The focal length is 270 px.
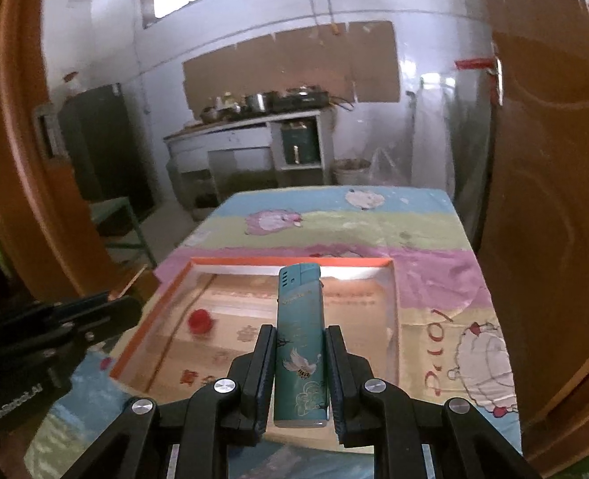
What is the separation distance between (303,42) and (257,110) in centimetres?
70.9

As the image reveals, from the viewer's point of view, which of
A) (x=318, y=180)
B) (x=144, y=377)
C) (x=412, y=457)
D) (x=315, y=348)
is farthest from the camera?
(x=318, y=180)

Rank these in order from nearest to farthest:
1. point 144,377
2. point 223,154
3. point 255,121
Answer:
point 144,377, point 255,121, point 223,154

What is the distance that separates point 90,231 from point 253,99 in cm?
161.4

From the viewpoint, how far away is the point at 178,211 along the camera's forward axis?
8.274 ft

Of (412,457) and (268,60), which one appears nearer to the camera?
(412,457)

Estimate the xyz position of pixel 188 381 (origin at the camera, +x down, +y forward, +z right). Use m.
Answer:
(0.150, 0.251, -0.116)

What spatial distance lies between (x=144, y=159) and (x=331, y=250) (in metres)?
2.91

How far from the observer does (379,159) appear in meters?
1.28

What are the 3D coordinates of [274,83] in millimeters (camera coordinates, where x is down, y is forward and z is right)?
(-1238, 1922, -168)

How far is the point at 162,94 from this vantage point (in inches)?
86.13

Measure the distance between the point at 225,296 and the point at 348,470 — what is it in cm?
26.5

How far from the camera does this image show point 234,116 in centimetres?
168.6

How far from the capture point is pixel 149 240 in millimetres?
2091

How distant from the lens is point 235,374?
0.09m

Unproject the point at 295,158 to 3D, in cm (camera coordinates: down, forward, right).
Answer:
(-54.7, 179.2, 0.4)

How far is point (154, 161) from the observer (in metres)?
2.61

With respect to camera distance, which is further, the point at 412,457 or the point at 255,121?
the point at 255,121

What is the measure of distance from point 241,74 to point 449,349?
2330mm

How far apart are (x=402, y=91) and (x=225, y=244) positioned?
6.134 ft

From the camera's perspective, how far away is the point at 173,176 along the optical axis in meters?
2.23

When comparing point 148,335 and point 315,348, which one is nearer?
point 315,348

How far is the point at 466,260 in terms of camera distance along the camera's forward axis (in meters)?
0.35
